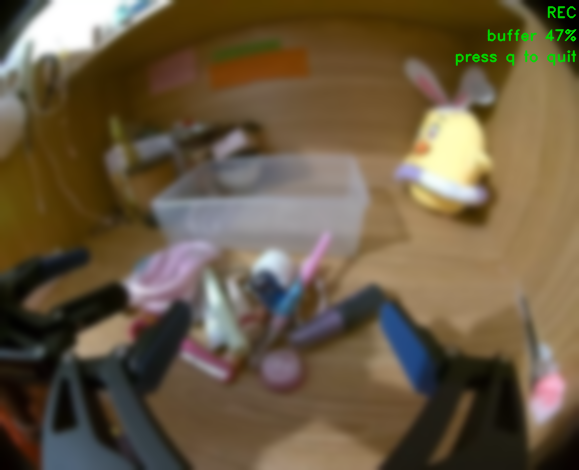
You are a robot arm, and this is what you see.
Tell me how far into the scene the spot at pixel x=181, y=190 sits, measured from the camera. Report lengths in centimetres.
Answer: 30.0 centimetres
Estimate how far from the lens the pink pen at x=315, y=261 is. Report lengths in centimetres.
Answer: 20.4 centimetres
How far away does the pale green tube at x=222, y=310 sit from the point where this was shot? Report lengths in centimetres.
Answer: 17.1 centimetres
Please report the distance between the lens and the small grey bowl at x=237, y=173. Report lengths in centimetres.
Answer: 37.3 centimetres
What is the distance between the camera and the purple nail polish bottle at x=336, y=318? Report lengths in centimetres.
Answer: 16.3 centimetres
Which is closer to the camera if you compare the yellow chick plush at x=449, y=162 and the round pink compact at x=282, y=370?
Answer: the round pink compact
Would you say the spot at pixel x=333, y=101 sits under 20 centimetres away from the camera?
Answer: nope
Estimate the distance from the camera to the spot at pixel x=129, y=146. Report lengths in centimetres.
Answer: 32.1 centimetres
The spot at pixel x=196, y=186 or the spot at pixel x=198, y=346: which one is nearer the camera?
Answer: the spot at pixel x=198, y=346
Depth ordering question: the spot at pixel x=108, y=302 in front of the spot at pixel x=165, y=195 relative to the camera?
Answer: yep
